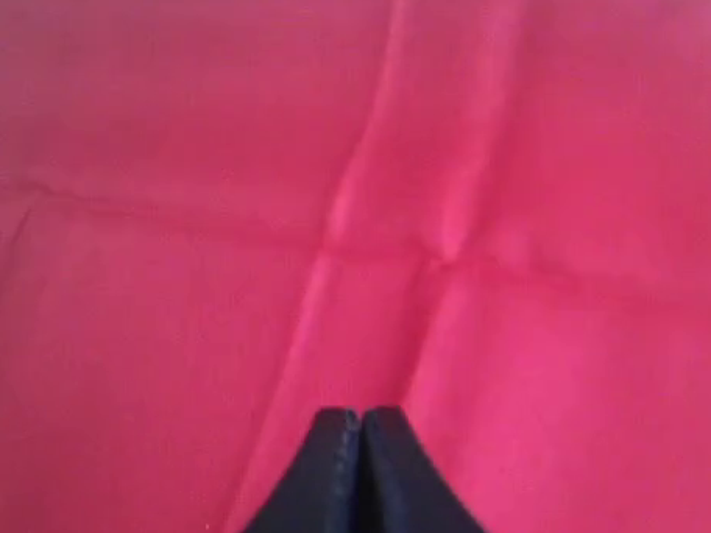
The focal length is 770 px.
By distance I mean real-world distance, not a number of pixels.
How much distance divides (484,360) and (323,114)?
143 mm

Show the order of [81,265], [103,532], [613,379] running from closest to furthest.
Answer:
[613,379] → [103,532] → [81,265]

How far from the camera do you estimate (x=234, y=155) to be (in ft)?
1.200

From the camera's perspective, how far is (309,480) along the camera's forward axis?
0.092m

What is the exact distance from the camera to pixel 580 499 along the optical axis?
0.833 ft

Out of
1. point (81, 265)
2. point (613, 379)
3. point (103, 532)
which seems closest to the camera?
point (613, 379)

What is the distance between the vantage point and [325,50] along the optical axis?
14.66 inches

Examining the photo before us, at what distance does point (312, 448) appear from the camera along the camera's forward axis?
0.101 m

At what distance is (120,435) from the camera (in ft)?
1.073

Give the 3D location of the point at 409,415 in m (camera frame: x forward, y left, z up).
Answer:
(0.285, -0.020, -0.055)

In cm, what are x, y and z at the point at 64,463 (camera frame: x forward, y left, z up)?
(33.2, 12.4, -8.4)

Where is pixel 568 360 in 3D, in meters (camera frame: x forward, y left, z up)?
(0.273, -0.075, -0.033)

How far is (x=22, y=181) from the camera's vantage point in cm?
40.9

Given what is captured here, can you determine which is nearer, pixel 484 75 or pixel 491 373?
pixel 491 373

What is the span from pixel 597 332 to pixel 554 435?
0.131ft

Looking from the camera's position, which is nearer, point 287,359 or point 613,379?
point 613,379

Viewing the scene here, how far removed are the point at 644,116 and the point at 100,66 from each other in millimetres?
285

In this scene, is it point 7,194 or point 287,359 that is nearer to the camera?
point 287,359

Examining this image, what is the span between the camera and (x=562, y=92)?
31.7cm

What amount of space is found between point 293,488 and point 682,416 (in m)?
0.200

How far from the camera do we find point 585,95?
0.312 meters

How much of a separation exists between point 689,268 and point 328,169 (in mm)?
155

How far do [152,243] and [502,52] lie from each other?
0.183 meters
